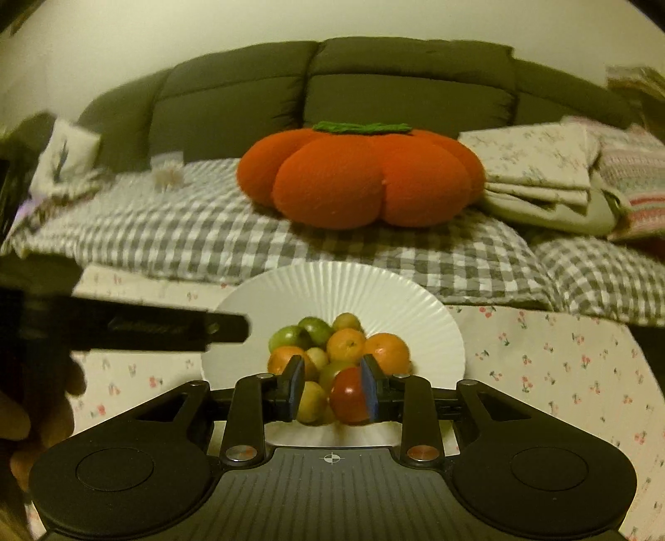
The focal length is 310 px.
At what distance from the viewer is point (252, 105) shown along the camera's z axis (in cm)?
78.3

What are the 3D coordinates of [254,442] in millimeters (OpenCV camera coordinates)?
(-18, 34, 61)

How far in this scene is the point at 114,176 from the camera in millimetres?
836

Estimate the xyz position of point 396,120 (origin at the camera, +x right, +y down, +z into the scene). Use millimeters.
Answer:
(164, -438, 718)

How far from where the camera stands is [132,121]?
860 mm

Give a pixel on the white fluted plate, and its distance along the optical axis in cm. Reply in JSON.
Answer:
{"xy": [332, 291], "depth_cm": 31.7}

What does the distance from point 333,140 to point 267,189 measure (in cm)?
10.2

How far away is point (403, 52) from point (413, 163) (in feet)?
2.069

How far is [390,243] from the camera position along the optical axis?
36.7 cm

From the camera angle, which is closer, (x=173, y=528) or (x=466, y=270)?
(x=173, y=528)

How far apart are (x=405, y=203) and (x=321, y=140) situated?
135 millimetres

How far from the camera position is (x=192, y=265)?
0.375 meters

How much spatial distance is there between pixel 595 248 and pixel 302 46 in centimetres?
97.7

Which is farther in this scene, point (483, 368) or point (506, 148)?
point (506, 148)

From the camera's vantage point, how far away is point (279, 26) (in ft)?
2.624

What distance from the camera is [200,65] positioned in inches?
32.46

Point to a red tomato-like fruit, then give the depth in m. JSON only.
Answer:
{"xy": [346, 395], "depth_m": 0.190}

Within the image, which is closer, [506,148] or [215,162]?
[506,148]

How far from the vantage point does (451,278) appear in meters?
0.330
